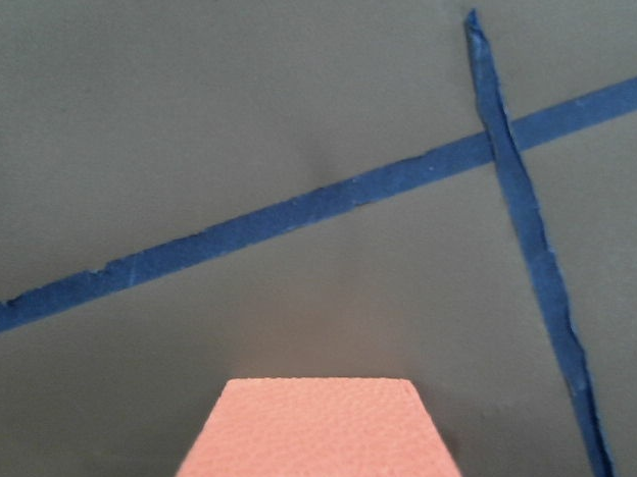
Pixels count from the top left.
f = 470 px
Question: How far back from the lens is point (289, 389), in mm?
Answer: Around 144 millimeters

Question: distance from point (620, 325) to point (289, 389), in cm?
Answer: Around 10.8 centimeters

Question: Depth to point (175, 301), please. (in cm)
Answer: Around 15.2 centimeters

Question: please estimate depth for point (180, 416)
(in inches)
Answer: Around 6.1 inches

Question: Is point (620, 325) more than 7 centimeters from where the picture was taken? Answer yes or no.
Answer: Yes

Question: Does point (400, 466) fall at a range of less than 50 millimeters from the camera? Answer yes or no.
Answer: No

